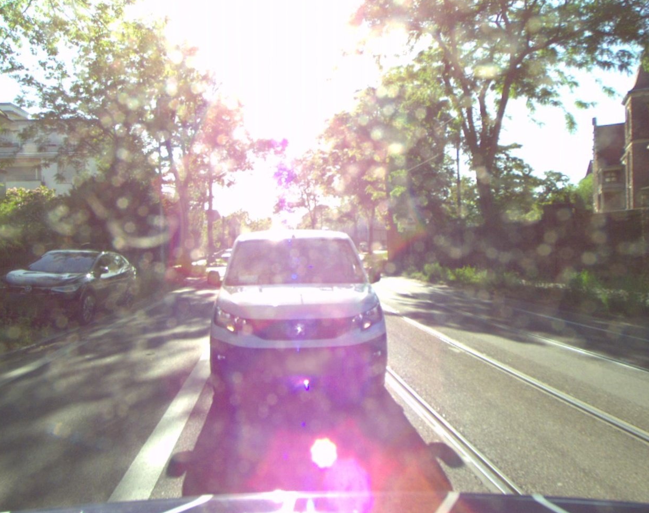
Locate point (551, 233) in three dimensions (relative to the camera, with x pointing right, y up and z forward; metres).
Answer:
(8.21, 0.85, 18.20)

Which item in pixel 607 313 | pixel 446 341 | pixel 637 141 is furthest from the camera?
pixel 637 141

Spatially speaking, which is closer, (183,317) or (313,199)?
(183,317)

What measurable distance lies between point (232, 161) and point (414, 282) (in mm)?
21989

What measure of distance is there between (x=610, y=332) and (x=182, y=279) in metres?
17.5

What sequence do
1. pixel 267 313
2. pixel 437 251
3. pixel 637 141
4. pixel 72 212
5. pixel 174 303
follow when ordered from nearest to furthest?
pixel 267 313, pixel 174 303, pixel 72 212, pixel 437 251, pixel 637 141

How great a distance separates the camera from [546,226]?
18.4m

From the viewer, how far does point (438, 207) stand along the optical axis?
2660 inches

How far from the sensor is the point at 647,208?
45.1 ft

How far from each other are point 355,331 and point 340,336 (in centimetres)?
18

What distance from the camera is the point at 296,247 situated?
231 inches

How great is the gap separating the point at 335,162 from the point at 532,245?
30744 millimetres

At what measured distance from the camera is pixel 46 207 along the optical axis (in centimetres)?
2182

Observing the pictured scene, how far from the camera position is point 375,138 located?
958 inches

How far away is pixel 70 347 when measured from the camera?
28.1ft

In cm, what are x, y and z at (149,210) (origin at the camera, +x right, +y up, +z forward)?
(-1111, 292, 2955)

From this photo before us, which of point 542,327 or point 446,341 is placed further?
point 542,327

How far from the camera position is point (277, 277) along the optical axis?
261 inches

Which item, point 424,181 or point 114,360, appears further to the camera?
point 424,181

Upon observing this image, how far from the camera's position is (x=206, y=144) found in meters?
36.2

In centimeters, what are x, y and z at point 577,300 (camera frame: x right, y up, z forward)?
(569, -98, 1138)

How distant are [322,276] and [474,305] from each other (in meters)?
8.02

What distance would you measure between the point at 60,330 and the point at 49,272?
1339 millimetres
